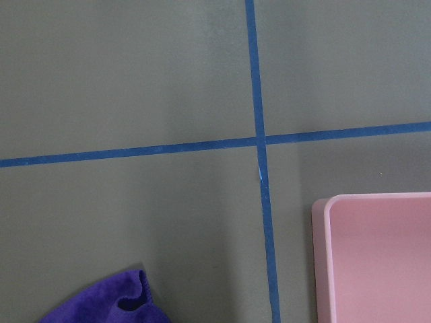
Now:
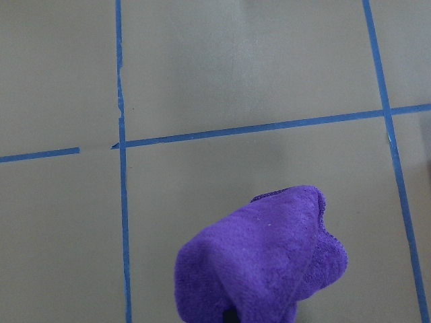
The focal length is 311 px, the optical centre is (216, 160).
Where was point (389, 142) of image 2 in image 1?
[260, 179]
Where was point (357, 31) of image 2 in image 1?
[233, 32]
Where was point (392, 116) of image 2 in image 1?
[267, 145]
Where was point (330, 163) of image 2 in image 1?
[187, 204]
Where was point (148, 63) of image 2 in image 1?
out of view
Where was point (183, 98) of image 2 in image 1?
[19, 113]
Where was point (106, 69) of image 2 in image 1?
out of view
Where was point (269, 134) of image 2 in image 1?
[117, 164]
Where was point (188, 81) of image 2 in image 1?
[26, 90]
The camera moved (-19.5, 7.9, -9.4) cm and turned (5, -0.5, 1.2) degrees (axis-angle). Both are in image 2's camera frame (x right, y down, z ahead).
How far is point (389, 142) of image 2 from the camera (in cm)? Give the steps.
Same point in image 1: (260, 179)
Lens distortion: small
With the camera's turn undone = (260, 179) rotated by (-5, 0.5, -1.2) degrees = (264, 206)
Parallax in x = 264 - 389 = -125 px
Pixels from centre = 264 - 216 = 48 px
Depth = (focal length · move right - pixels from centre · move ahead) / parallax = (311 · (-19.5) - 48 · (-9.4)) / (-125) = (-6064.5 - (-451.2)) / (-125) = -5613.3 / (-125) = 44.9 cm
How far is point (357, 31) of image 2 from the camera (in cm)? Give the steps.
Same point in image 1: (233, 32)
Lens distortion: small
With the camera's turn undone = (233, 32) rotated by (-5, 0.5, -1.2) degrees = (233, 62)
Parallax in x = 233 - 357 = -124 px
Pixels from centre = 233 - 216 = 17 px
Depth = (focal length · move right - pixels from centre · move ahead) / parallax = (311 · (-19.5) - 17 · (-9.4)) / (-124) = (-6064.5 - (-159.8)) / (-124) = -5904.7 / (-124) = 47.6 cm
